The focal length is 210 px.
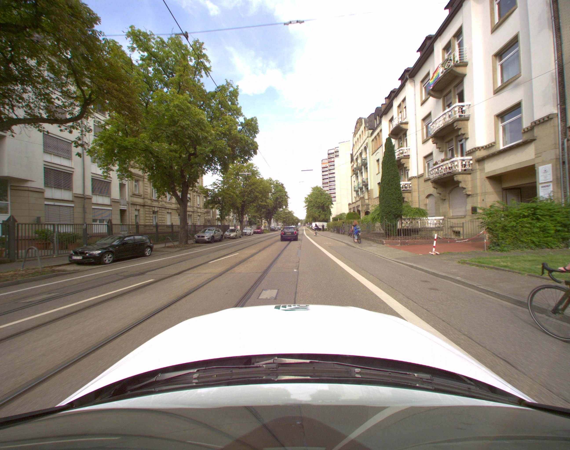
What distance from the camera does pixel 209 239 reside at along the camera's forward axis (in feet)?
72.8

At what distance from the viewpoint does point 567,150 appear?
905cm

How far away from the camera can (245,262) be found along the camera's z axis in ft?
30.1

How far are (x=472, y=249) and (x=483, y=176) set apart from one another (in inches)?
248

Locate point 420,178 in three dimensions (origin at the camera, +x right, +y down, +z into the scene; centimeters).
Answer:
(1270, -433, 2067)

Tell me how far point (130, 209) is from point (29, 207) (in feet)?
31.1

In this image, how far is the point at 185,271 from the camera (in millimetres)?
7629

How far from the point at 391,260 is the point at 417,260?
3.13 ft

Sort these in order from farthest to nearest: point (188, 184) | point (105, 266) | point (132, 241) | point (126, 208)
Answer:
point (126, 208)
point (188, 184)
point (132, 241)
point (105, 266)

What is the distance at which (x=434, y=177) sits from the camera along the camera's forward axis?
724 inches

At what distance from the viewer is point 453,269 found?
21.4 feet

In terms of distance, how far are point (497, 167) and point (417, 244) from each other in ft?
19.6

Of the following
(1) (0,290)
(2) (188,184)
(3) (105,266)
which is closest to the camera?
(1) (0,290)

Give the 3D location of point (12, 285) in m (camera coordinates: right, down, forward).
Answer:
(-8.89, 1.96, 6.86)

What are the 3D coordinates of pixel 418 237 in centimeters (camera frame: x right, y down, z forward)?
(893, 92, 1469)

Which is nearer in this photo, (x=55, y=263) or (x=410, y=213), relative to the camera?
(x=55, y=263)

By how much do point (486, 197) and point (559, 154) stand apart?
12.7ft

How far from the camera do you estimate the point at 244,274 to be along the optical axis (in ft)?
22.3

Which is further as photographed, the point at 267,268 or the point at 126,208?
the point at 126,208

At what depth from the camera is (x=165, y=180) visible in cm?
1764

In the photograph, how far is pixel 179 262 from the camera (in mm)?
9641

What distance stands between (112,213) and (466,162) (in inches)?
1262

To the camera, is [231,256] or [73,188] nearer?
[231,256]
